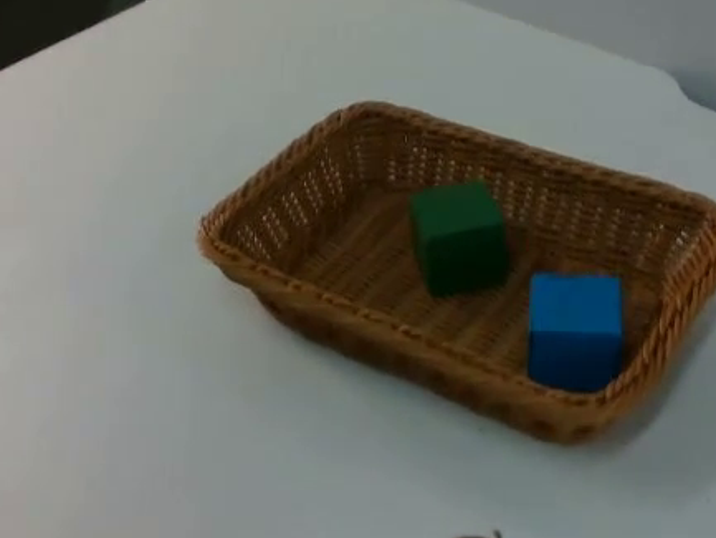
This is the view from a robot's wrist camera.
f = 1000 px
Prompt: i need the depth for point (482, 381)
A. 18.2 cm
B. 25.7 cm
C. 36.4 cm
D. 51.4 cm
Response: D

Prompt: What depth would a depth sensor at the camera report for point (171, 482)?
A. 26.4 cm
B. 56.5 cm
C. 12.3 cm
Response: B

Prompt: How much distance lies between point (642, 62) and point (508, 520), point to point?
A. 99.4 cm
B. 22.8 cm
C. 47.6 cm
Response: C

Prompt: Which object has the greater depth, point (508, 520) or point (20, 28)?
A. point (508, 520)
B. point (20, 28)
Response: B

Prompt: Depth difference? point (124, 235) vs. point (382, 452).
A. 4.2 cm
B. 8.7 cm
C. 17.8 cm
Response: C

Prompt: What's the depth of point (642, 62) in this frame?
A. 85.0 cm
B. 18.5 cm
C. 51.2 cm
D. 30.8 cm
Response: A

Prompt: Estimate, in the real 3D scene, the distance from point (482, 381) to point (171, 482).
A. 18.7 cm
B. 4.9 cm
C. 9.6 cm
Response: A

